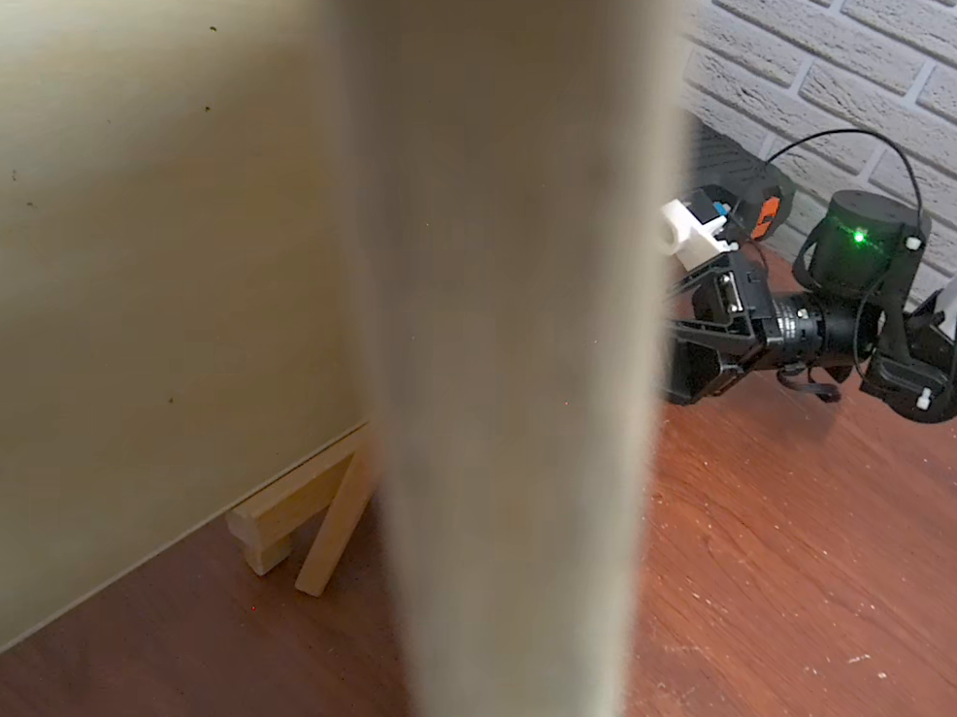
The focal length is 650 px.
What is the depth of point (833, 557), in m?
0.441
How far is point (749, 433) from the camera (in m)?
0.506
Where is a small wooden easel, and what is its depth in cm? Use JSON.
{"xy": [335, 526], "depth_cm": 32.7}
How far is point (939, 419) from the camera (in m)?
0.481
